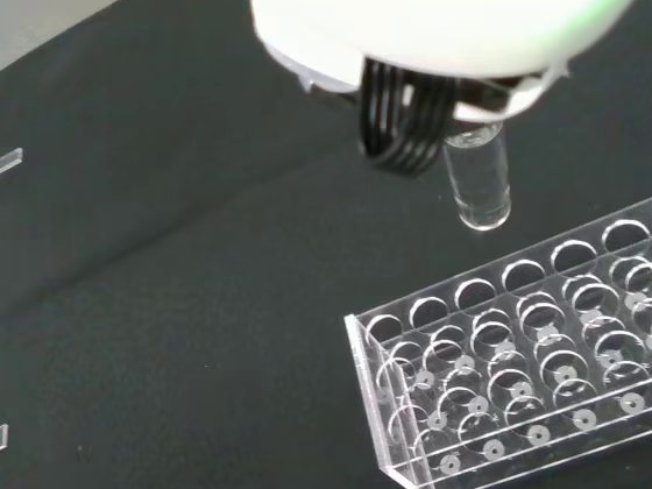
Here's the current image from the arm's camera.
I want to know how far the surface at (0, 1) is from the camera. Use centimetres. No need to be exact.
The surface at (0, 1) sits about 128 centimetres away.
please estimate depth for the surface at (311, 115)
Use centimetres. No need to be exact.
The camera is 54 centimetres from the surface at (311, 115).
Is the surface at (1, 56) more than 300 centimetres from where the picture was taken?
no
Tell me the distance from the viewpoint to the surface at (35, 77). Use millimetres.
Approximately 742 millimetres.
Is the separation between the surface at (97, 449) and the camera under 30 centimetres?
no
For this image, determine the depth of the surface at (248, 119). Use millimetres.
Roughly 573 millimetres from the viewpoint.
